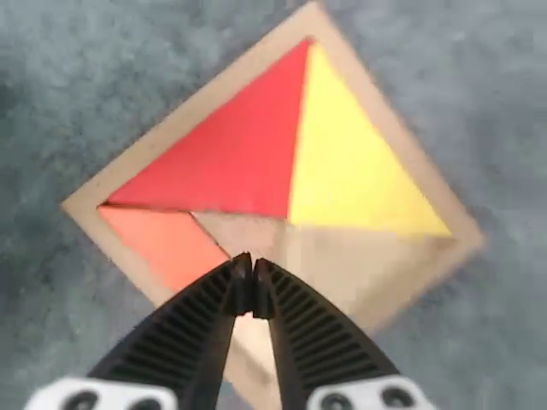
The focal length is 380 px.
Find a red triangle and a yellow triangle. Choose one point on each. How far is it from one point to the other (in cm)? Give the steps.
Red triangle: at (231, 166), depth ≈ 14.4 cm
Yellow triangle: at (350, 179), depth ≈ 15.0 cm
Gap in the image plane ≈ 4.6 cm
Depth gap = 15.0 − 14.4 = 0.6 cm
Distance = √(gap in the image plane² + depth gap²) = √(4.6² + 0.6²) = 4.6 cm
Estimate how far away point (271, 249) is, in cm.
15.3
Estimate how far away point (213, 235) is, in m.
0.15
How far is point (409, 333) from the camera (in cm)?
17.3
